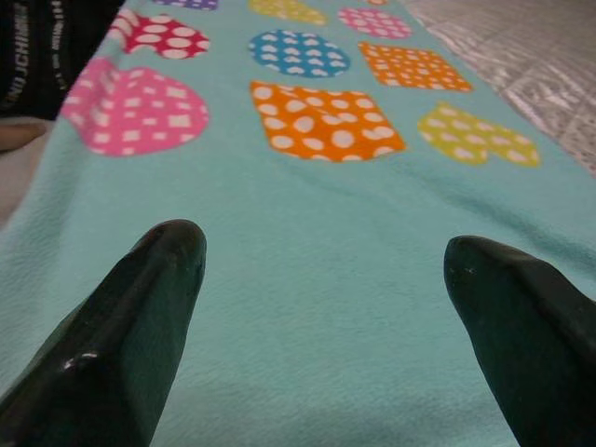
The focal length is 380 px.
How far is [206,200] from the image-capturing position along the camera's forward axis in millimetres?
258

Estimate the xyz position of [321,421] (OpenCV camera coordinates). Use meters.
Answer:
(0.008, 0.090, 0.170)

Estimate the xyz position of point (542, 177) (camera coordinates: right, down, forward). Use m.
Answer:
(0.228, -0.042, 0.362)

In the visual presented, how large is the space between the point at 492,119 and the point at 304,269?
0.337 metres

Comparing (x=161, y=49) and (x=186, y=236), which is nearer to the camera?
(x=186, y=236)

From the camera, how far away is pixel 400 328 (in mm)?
210

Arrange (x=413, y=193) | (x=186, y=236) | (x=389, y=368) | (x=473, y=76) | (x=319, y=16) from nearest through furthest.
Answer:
(x=186, y=236) → (x=389, y=368) → (x=413, y=193) → (x=473, y=76) → (x=319, y=16)

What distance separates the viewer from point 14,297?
18.3 cm

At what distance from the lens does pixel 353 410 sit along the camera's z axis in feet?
0.569

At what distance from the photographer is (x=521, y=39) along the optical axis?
742 mm

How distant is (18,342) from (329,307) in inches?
5.85

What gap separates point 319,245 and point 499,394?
0.564ft

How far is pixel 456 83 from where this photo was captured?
50.2cm

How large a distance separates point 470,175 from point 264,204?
19.6 cm

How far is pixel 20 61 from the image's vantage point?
826mm

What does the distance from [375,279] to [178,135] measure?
0.633 feet

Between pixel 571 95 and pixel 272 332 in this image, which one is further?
pixel 571 95

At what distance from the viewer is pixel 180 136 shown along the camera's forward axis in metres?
0.305

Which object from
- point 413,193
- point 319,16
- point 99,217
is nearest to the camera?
point 99,217

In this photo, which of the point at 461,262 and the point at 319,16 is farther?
the point at 319,16

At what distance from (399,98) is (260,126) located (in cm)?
18.7

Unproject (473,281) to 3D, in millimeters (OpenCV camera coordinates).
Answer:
(40, 14, 88)

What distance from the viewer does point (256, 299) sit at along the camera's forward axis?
0.681 feet
